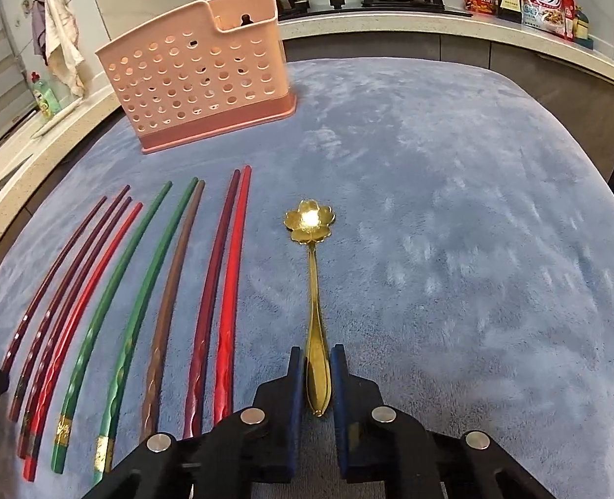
estimated depth of pixel [479, 158]: 20.0 cm
depth at pixel [135, 364]: 13.9 cm
pixel [479, 158] to pixel [510, 348] dist: 15.2 cm
depth excess of pixel [270, 245] over pixel [458, 497]: 12.6 cm
dist pixel [135, 364] to pixel [458, 497]: 16.0 cm
